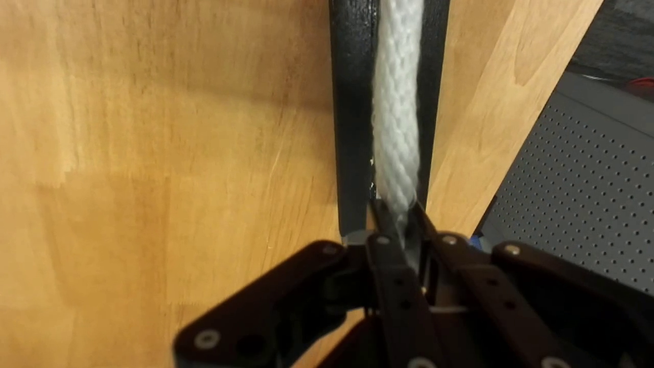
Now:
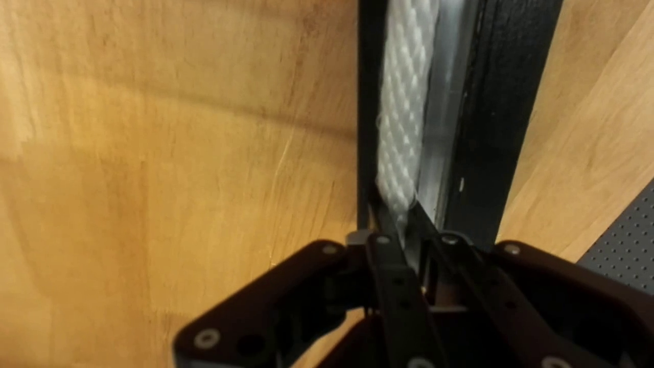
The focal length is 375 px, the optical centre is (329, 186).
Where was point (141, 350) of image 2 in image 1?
[155, 344]
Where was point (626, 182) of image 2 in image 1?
[503, 155]
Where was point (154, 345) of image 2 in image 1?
[167, 336]
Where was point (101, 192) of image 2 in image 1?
[130, 206]
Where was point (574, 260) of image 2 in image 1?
[481, 214]
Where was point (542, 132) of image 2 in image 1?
[447, 127]
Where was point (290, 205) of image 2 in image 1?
[281, 198]
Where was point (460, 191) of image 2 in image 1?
hidden
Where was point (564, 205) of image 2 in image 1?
[469, 175]
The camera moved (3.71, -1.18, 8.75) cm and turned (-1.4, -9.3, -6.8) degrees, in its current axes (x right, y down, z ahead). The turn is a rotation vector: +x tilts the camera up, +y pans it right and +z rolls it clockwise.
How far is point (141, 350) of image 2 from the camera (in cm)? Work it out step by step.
Match in image 1: (155, 344)
Lens distortion: small
Corrected for the turn = (155, 344) rotated by (1.4, 9.3, 6.8) degrees = (210, 307)
Disparity in x = 210 - 141 = 69 px
Pixels from centre = 210 - 329 = -119 px
Depth = (focal length * move right - pixels from centre * move ahead) / disparity = (375 * 3.71 - (-119) * 8.75) / 69 = (1391.25 - (-1041.25)) / 69 = 2432.5 / 69 = 35.3 cm
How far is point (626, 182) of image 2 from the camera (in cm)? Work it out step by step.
Match in image 1: (503, 155)
Lens distortion: small
Corrected for the turn = (503, 155) rotated by (1.4, 9.3, 6.8) degrees = (587, 169)
Disparity in x = 587 - 626 = -39 px
Pixels from centre = 587 - 329 = 258 px
Depth = (focal length * move right - pixels from centre * move ahead) / disparity = (375 * 3.71 - 258 * 8.75) / (-39) = (1391.25 - 2257.5) / (-39) = -866.25 / (-39) = 22.2 cm
